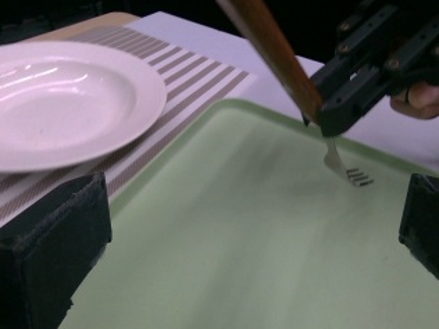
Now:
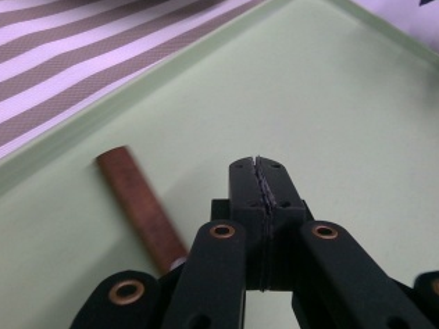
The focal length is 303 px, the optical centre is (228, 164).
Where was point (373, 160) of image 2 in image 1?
[288, 271]
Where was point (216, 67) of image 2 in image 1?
[136, 213]
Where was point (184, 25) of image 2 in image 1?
[109, 176]
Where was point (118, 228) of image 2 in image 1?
out of view
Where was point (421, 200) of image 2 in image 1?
[338, 303]
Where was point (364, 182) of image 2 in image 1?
[279, 298]
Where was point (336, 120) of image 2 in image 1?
[252, 236]
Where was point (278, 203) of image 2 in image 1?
on the gripper
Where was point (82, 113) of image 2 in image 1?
out of view
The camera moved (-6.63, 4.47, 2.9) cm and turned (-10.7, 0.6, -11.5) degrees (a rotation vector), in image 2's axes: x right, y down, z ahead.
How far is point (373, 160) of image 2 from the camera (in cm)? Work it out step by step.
Same point in image 1: (288, 271)
Lens distortion: small
Without the rotation = (288, 271) rotated by (10.7, -0.6, 11.5) degrees = (266, 220)
Disparity in x = 266 − 373 = -107 px
Pixels from centre = 266 − 228 = 38 px
Depth = (focal length × move right − pixels from centre × move ahead) / disparity = (303 × (-6.63) − 38 × 2.9) / (-107) = (-2008.89 − 110.2) / (-107) = -2119.09 / (-107) = 19.8 cm
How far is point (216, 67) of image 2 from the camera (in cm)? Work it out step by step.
Same point in image 1: (136, 213)
Lens distortion: small
Without the rotation = (136, 213) rotated by (10.7, -0.6, 11.5) degrees = (131, 137)
Disparity in x = 131 − 216 = -85 px
Pixels from centre = 131 − 228 = -97 px
Depth = (focal length × move right − pixels from centre × move ahead) / disparity = (303 × (-6.63) − (-97) × 2.9) / (-85) = (-2008.89 − (-281.3)) / (-85) = -1727.59 / (-85) = 20.3 cm
